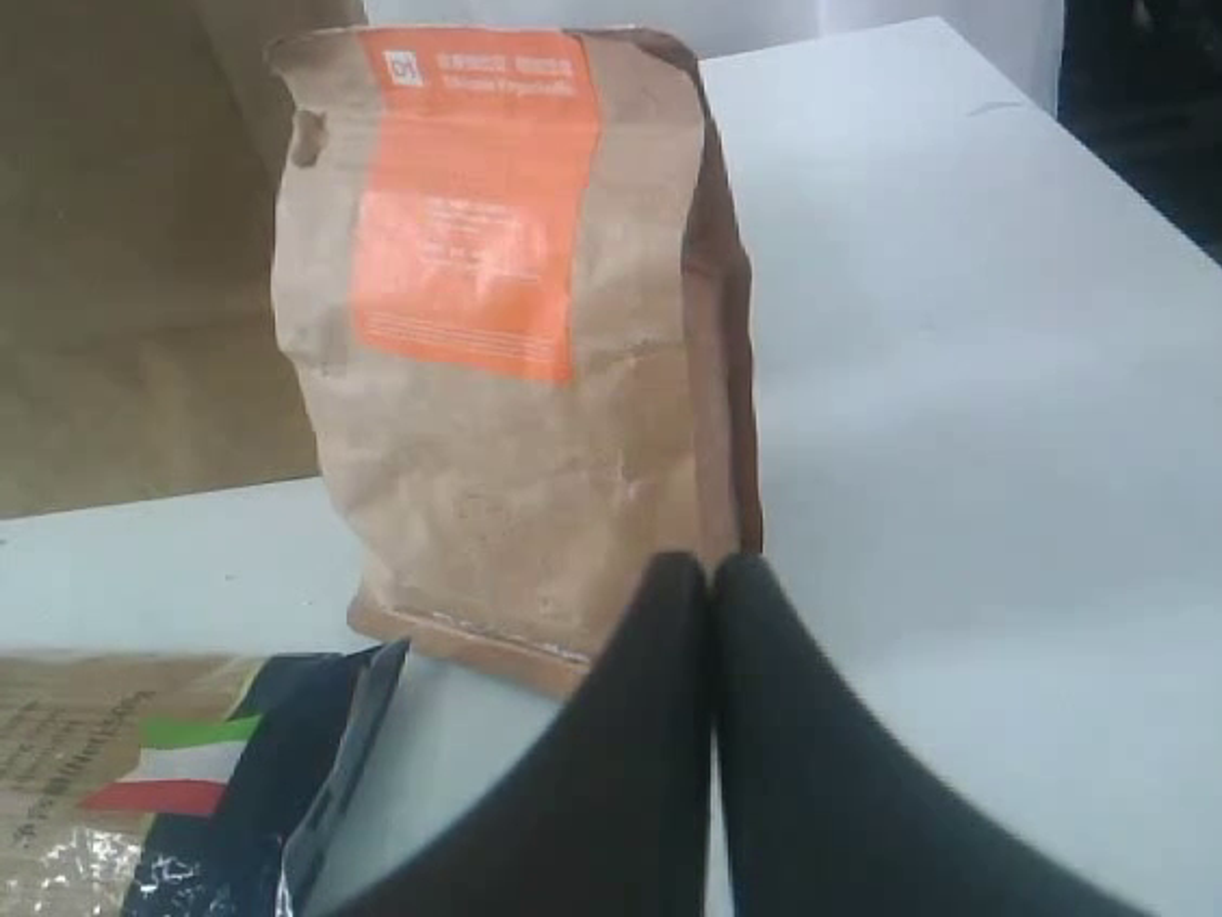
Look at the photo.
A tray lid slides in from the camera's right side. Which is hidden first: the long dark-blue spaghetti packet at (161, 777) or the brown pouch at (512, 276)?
The brown pouch
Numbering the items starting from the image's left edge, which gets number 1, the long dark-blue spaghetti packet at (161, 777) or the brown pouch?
The long dark-blue spaghetti packet
